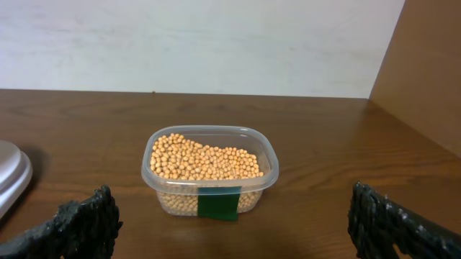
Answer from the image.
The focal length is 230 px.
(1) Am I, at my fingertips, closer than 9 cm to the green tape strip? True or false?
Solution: false
